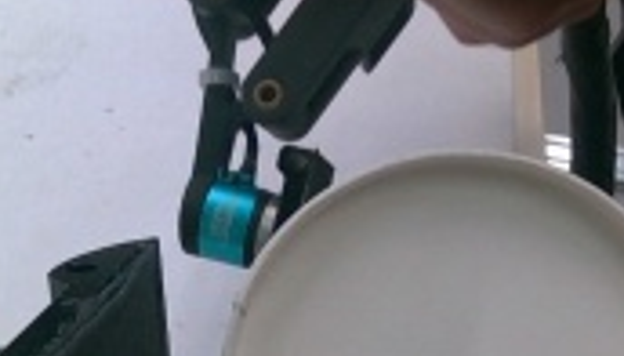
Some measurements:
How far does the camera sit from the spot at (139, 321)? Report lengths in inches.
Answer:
It's 3.6 inches away.
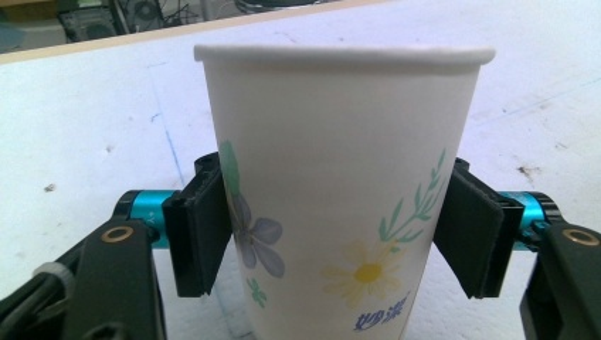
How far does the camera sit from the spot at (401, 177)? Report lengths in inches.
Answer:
It's 2.5 inches away.
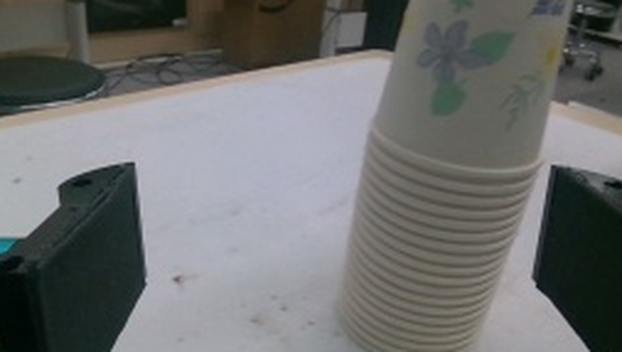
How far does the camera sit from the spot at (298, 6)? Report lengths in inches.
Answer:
It's 107.0 inches away.
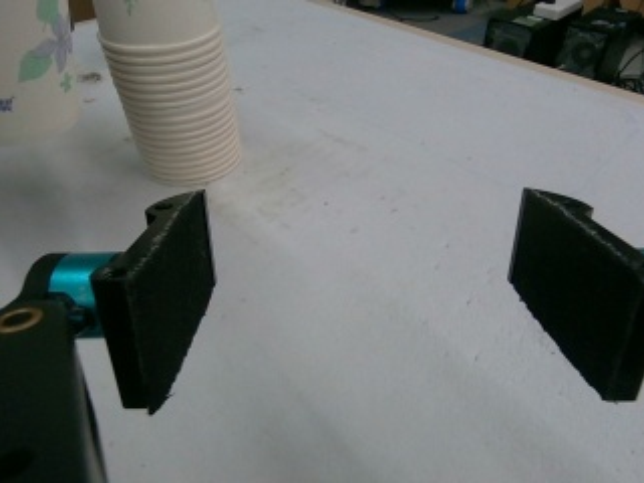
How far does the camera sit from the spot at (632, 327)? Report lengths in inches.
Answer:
It's 2.9 inches away.
